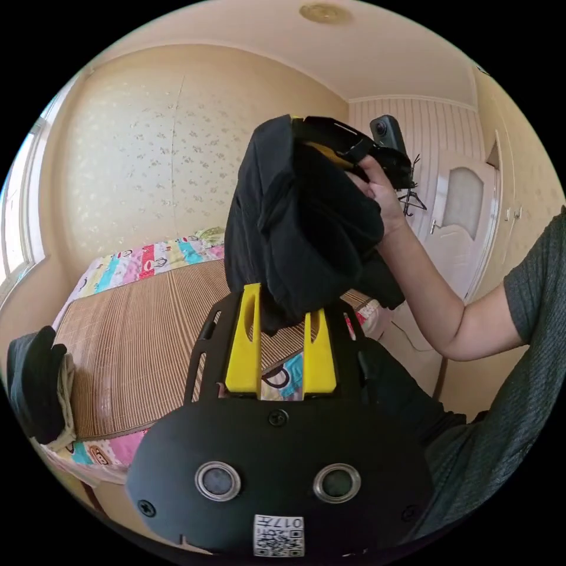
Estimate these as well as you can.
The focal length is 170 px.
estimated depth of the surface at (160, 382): 12.6 inches
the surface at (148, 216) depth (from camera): 45.6 inches
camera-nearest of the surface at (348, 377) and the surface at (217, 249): The surface at (348, 377)
